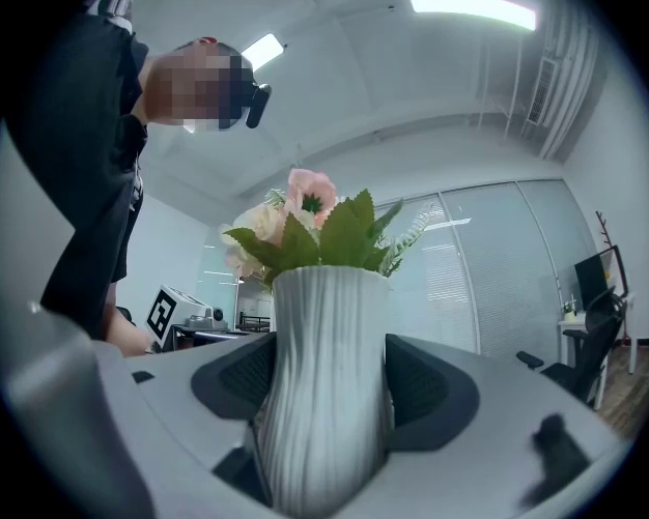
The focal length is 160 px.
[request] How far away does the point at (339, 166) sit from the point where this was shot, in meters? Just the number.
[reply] 2.238
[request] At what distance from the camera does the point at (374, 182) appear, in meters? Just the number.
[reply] 1.877
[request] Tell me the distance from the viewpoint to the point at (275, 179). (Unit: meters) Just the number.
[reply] 2.741
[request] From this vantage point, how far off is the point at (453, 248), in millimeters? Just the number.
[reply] 1276
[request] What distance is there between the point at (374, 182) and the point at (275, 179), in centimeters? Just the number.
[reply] 189.7
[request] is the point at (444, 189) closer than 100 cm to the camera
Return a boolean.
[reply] false
